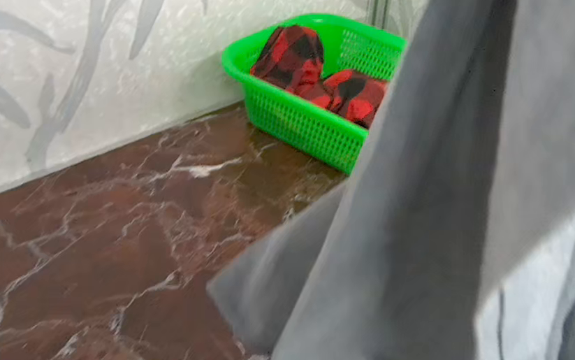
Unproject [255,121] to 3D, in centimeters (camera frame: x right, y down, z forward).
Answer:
(-3.9, -8.1, 69.3)

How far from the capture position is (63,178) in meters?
0.616

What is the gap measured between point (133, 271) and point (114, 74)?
26.2 centimetres

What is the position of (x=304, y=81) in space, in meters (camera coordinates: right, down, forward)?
(0.031, -0.143, 0.726)

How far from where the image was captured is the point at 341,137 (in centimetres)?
57.6

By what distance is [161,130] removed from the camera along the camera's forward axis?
0.723 meters

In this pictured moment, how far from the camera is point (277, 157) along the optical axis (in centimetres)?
65.6

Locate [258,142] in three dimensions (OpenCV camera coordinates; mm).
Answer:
(-34, -51, 680)

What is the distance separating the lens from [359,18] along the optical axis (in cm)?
90.4

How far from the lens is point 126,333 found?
0.468 metres

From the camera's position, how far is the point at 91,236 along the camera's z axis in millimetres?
551

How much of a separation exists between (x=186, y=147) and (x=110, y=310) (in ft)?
0.782

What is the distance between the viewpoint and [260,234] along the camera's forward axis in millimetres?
553

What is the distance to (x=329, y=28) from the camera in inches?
30.90
